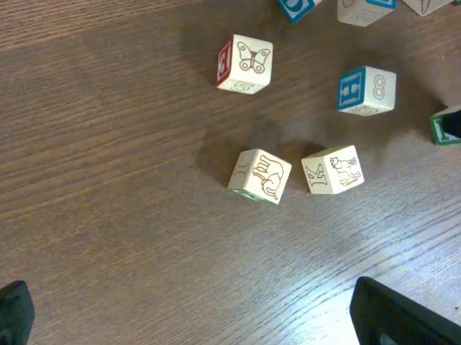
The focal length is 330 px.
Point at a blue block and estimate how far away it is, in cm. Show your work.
Position in the image: (352, 79)
Opposite edges: (351, 71), (351, 106)
Size in pixels = 106 - 71 = 35 px
Actual size ≈ 2.9 cm
Distance from the camera = focal length × actual size / size in pixels = 330 × 2.9 / 35 = 27.3 cm
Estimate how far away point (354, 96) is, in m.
0.260
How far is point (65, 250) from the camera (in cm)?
21.8
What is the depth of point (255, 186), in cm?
22.3
